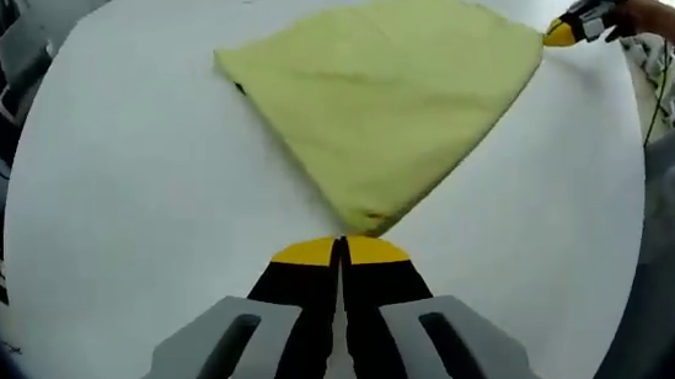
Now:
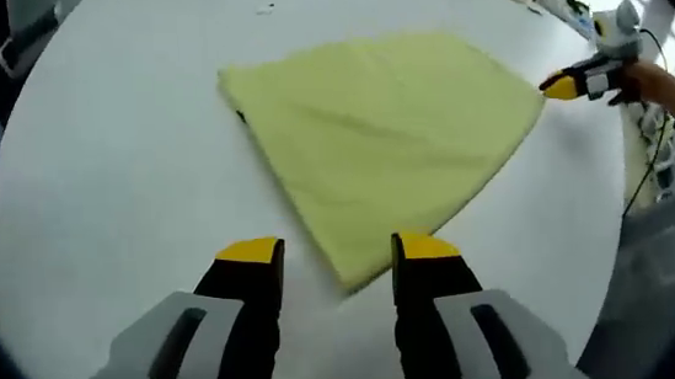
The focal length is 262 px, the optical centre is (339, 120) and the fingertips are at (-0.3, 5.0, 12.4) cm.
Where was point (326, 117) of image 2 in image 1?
[322, 77]
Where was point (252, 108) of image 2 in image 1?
[249, 79]
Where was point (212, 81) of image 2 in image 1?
[208, 63]
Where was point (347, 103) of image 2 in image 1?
[342, 63]
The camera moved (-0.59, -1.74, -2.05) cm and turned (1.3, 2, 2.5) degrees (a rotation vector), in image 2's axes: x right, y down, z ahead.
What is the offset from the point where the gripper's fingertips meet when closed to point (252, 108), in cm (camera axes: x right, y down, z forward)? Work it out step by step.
Match in image 1: (249, 79)
Lens distortion: too large to triangulate
Depth by eye ≈ 23.6 cm
Right of the camera ≈ -8.1 cm
Down from the camera ≈ -1.1 cm
Offset = (right, down, depth) - fingertips = (-8.1, -1.1, 23.6) - (-0.3, 5.0, 12.4) = (-7.8, -6.1, 11.2) cm
Between the fingers? no
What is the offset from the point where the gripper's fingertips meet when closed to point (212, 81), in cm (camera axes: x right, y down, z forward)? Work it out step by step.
Match in image 1: (208, 63)
Lens distortion: too large to triangulate
Depth by eye ≈ 27.8 cm
Right of the camera ≈ -14.9 cm
Down from the camera ≈ -4.5 cm
Offset = (right, down, depth) - fingertips = (-14.9, -4.5, 27.8) - (-0.3, 5.0, 12.4) = (-14.6, -9.5, 15.4) cm
Between the fingers? no
